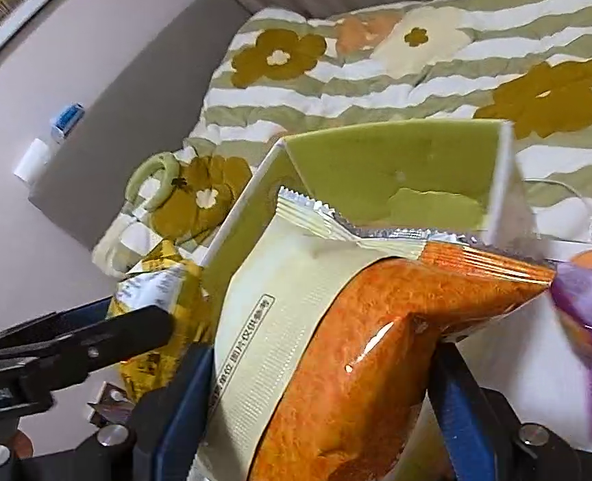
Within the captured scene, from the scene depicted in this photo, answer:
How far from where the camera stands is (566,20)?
70.6cm

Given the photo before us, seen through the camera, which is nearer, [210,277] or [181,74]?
[210,277]

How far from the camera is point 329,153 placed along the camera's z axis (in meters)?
0.424

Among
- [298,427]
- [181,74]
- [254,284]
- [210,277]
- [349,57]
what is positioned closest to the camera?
[298,427]

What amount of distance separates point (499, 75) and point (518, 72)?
0.044m

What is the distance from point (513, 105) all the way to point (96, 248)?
1.062 meters

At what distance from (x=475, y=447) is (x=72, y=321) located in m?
0.242

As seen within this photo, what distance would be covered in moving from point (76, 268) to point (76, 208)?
8.43 inches

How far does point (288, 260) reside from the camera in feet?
0.358

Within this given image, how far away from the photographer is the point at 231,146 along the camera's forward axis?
40.27 inches

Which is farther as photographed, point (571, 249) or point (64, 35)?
point (64, 35)

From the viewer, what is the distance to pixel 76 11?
3.713ft

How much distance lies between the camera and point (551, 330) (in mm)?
286

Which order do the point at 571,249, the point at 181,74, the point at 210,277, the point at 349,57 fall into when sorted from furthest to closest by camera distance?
the point at 181,74 > the point at 349,57 > the point at 210,277 > the point at 571,249

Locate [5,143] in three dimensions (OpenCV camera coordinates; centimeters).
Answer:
(-91.6, -30.4, 106.1)

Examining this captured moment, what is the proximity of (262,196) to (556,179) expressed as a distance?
453 mm

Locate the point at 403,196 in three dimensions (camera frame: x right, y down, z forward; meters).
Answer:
(0.107, -0.044, 0.409)

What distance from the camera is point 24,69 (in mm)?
1064

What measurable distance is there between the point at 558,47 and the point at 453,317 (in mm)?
898

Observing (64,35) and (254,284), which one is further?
(64,35)

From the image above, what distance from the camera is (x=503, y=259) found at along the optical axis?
0.318 ft

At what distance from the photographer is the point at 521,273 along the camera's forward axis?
0.306 ft

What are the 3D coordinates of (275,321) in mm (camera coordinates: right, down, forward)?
(-5, 19, 98)
